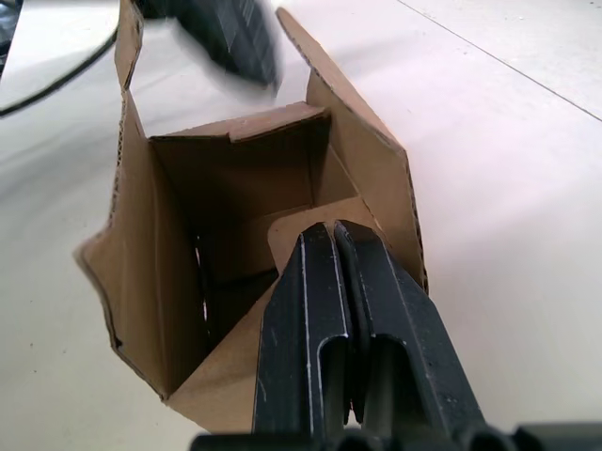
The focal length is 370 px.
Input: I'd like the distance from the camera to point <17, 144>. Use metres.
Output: about 0.253 metres
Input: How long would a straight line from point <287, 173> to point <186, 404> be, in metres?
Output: about 0.095 metres
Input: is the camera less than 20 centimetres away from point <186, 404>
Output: yes
